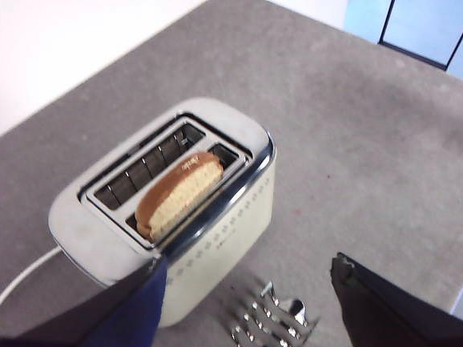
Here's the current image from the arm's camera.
If the bread near 188,183 slid straight away from the gripper, which way would it move across this image, right or left?
1: left
2: right
1: left
If I want a cropped picture showing the bread near 188,183 without the toaster near 92,220, should I cut from the left or right side?
1: left
2: right
1: left
